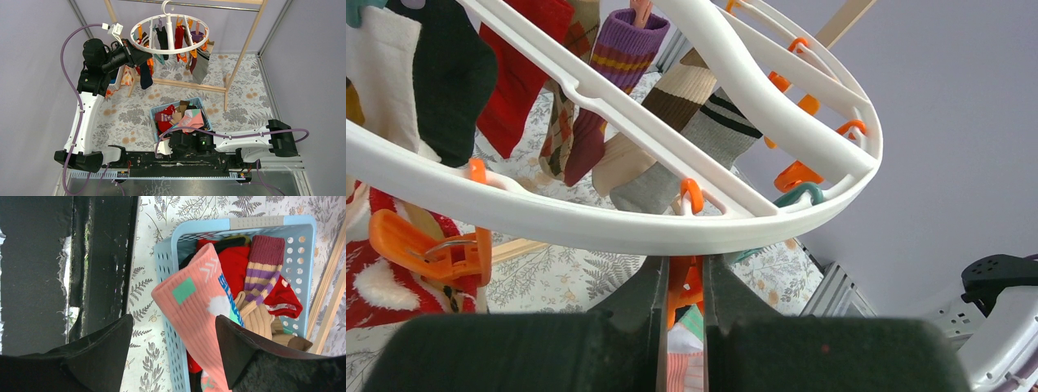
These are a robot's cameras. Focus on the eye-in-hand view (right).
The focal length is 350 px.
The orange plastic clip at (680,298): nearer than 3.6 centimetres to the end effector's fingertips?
yes
